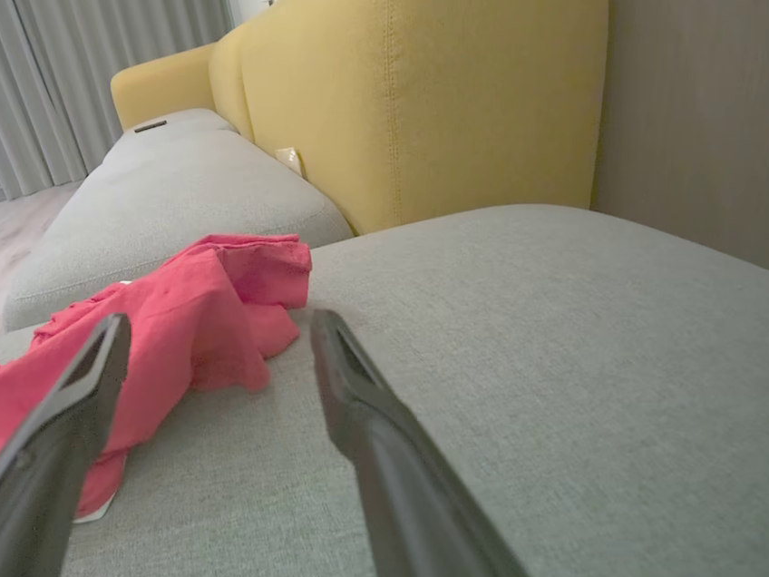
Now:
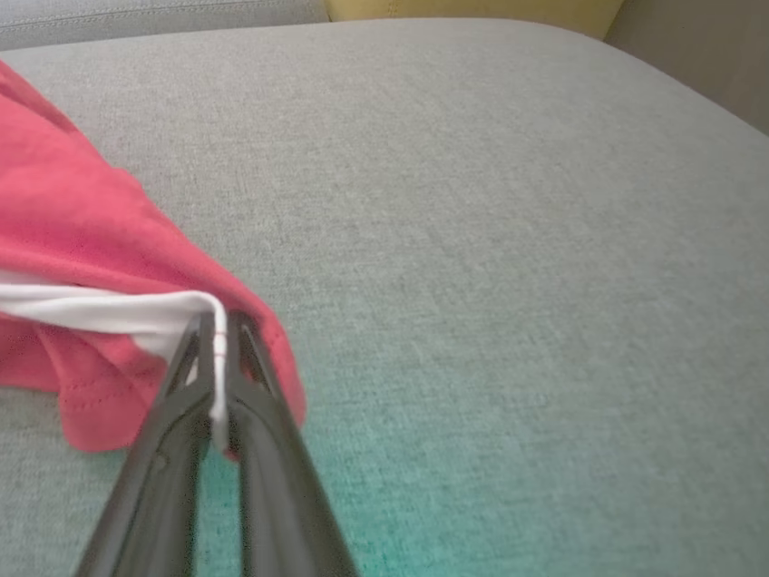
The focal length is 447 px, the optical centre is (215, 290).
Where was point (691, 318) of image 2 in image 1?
[689, 456]
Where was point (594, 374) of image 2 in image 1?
[615, 518]
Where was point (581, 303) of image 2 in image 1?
[593, 459]
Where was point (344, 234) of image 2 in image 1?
hidden
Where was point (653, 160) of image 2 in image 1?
[634, 320]
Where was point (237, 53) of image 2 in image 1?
hidden
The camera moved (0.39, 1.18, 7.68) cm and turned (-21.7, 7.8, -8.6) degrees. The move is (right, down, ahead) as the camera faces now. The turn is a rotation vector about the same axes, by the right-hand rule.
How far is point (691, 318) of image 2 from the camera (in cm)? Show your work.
Match in image 1: (689, 456)
Lens distortion: too large to triangulate
Depth by eye ≈ 14.6 cm
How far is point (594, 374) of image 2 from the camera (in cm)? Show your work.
Match in image 1: (615, 518)
Lens distortion: too large to triangulate
Depth by eye ≈ 13.4 cm
